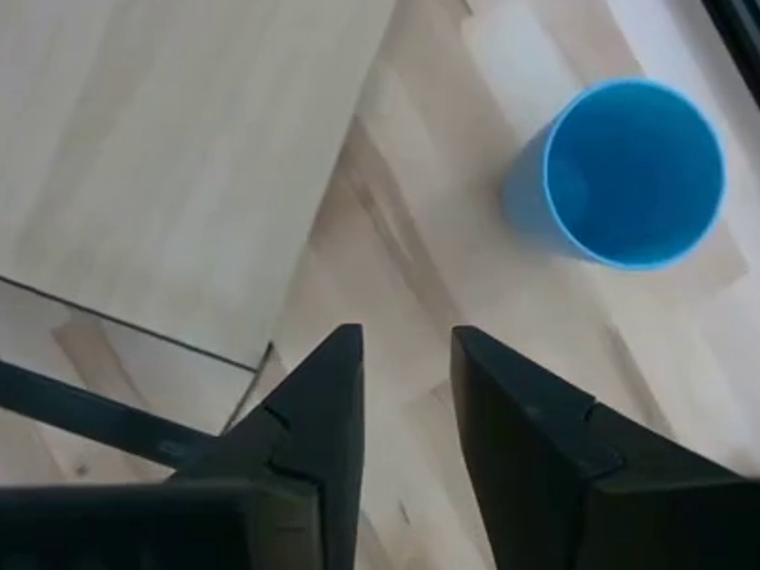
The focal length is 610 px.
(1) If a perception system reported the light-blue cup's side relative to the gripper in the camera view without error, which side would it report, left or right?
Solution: Right
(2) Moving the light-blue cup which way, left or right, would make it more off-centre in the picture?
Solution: Right
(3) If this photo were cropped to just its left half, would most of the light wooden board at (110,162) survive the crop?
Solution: Yes
